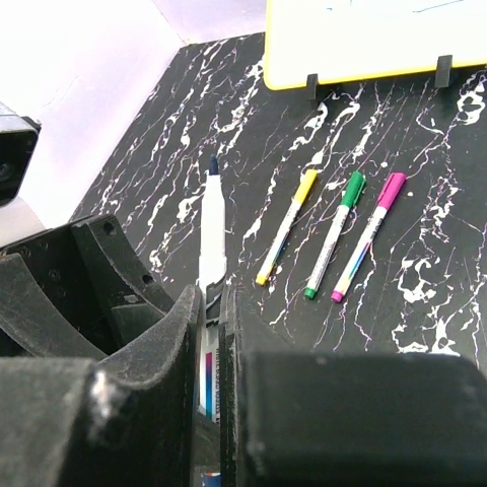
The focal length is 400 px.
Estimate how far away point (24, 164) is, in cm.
17.6
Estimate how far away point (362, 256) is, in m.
0.366
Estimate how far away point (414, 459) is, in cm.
3.0
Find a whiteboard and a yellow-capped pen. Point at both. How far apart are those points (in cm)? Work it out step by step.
Whiteboard: pixel (341, 41), depth ≈ 46.0 cm
Yellow-capped pen: pixel (309, 177), depth ≈ 44.0 cm
Difference across the image ≈ 16.8 cm
Depth difference = 46.0 - 44.0 = 2.0 cm
Distance = √(difference across the image² + depth difference²) = √(16.8² + 2.0²) = 16.9 cm
